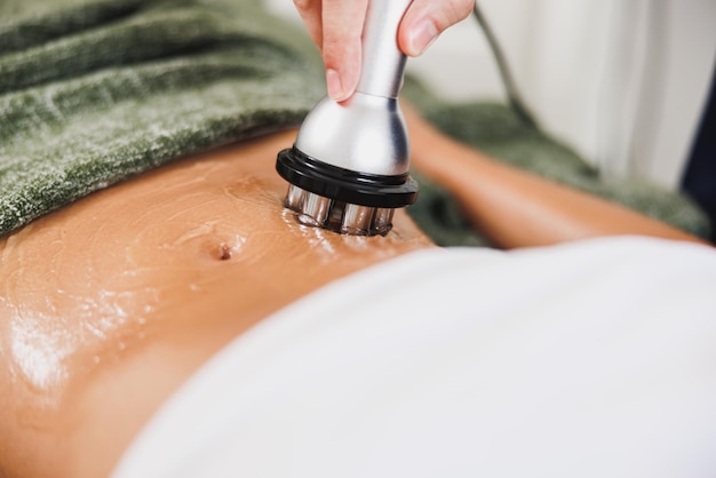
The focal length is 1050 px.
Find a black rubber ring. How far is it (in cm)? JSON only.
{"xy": [345, 182], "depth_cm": 54.2}
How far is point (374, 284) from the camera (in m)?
0.510
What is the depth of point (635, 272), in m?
0.521
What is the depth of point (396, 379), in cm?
48.4
